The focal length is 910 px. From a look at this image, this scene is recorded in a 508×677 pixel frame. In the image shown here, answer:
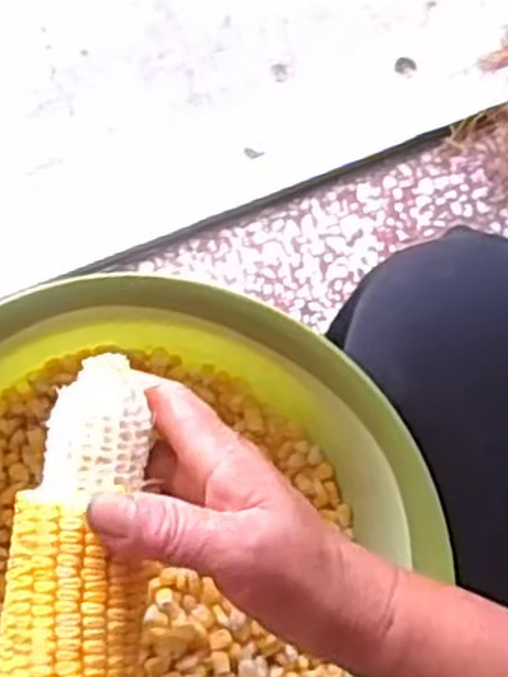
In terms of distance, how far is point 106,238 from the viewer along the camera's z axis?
0.88 m

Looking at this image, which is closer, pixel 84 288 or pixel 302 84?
pixel 84 288

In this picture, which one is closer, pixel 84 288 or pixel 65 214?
pixel 84 288

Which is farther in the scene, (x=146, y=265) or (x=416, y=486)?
(x=146, y=265)

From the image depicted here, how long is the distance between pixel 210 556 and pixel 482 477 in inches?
5.15

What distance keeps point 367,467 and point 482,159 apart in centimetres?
58.2

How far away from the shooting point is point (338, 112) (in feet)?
3.06

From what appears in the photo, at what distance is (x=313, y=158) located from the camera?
0.92 meters

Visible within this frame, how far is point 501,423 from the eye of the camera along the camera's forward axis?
38.3 cm

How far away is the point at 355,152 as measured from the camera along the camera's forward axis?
91.9 centimetres

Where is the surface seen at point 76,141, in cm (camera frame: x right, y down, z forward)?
(-18.2, -20.1, 91.7)

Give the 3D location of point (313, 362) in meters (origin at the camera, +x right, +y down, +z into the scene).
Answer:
(0.025, 0.010, 0.395)

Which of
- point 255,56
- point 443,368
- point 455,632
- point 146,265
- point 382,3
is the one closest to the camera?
point 455,632

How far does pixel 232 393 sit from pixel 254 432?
2.3 cm

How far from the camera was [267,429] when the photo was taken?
1.549 ft

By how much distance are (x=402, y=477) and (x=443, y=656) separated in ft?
0.28

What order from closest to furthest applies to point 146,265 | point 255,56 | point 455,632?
point 455,632 < point 146,265 < point 255,56

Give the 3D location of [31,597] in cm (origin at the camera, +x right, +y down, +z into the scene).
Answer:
(-8.1, 9.4, 32.3)

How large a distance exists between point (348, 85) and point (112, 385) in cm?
67.7

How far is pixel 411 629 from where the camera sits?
332 millimetres

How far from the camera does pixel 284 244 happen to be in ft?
2.90

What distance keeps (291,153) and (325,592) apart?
0.66 meters

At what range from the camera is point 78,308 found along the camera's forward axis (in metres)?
0.40
